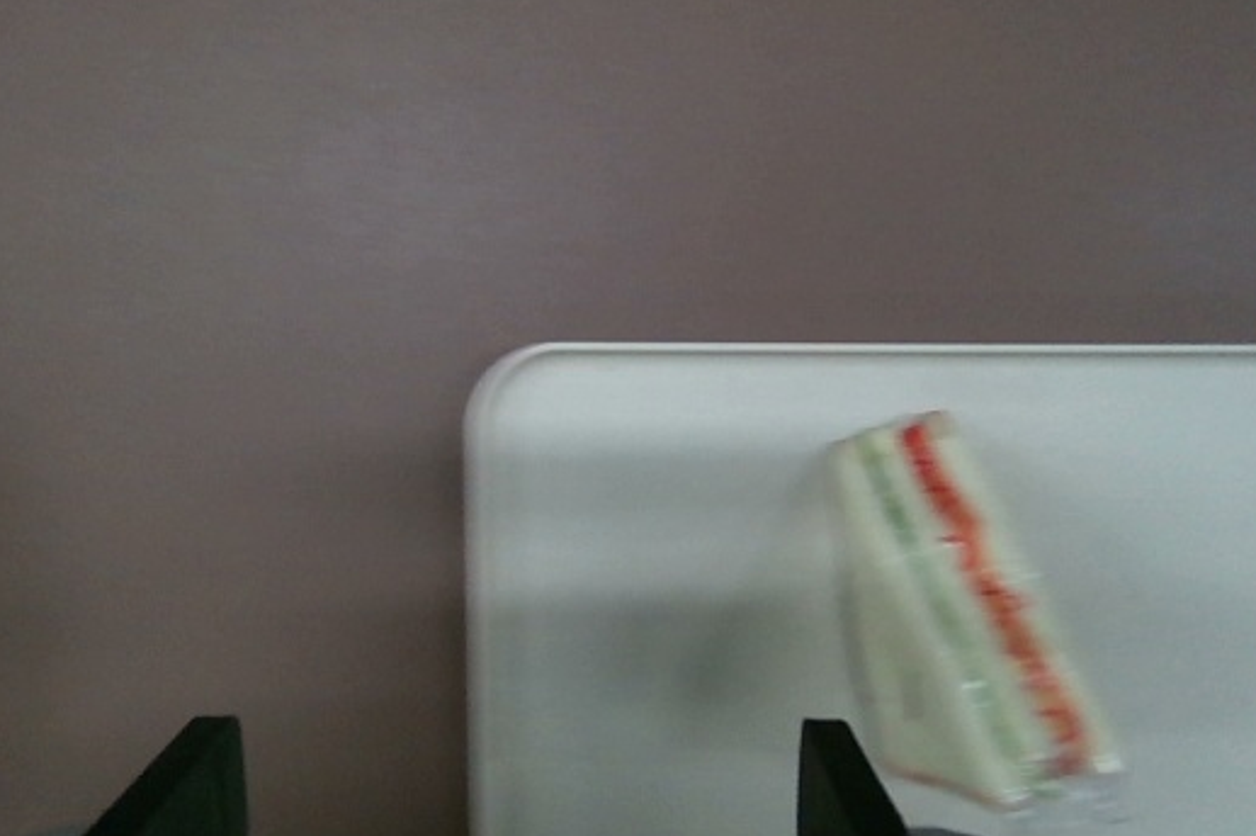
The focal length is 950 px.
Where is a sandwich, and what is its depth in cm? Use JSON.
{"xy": [972, 618], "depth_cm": 32.0}
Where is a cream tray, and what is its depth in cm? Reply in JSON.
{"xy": [642, 562], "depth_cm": 38.5}
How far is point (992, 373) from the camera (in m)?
0.38
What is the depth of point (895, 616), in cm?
35.4
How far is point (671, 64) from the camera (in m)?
0.36
